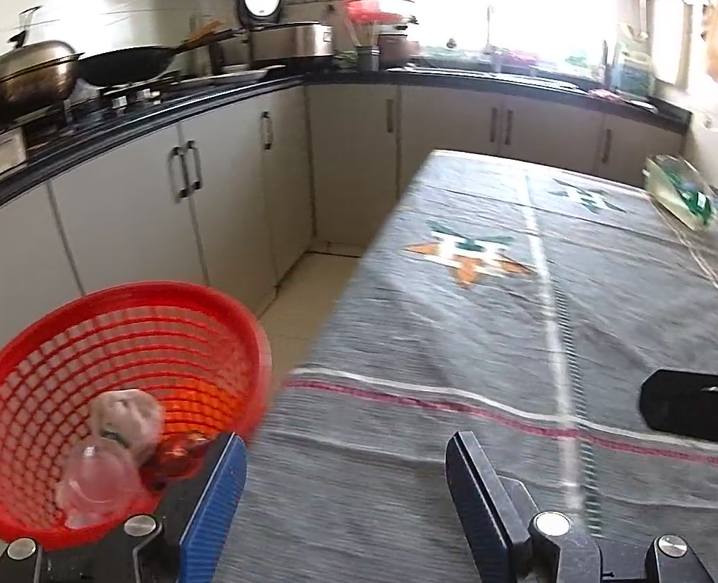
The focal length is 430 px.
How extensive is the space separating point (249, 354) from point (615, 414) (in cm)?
20.2

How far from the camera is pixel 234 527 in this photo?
14.0cm

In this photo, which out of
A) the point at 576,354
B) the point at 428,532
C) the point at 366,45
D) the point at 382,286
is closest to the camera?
the point at 428,532

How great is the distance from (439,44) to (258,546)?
210.5 cm

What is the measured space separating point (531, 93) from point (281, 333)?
3.916 feet

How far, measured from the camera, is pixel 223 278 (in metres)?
1.20

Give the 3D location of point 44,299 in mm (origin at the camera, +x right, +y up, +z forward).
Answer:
(-548, -1, 602)

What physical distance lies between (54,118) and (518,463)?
1.07 metres

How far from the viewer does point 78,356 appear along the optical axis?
0.27 metres

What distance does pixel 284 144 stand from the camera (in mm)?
1416

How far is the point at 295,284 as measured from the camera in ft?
5.38

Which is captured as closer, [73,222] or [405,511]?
[405,511]

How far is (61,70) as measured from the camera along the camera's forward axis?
69.3cm

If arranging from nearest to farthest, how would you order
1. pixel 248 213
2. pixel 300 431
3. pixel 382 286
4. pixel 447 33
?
pixel 300 431 → pixel 382 286 → pixel 248 213 → pixel 447 33

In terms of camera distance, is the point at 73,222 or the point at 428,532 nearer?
the point at 428,532

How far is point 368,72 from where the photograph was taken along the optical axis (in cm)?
142.5

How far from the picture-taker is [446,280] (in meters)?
0.30

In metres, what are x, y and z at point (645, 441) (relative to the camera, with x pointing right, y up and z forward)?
(0.149, -0.073, 0.175)

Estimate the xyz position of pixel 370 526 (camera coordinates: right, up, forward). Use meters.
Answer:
(0.005, -0.088, 0.145)

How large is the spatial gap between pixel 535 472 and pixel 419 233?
0.776 ft

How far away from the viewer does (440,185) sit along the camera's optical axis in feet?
1.56

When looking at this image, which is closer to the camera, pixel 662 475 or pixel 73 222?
pixel 662 475

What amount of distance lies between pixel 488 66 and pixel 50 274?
1.80 metres
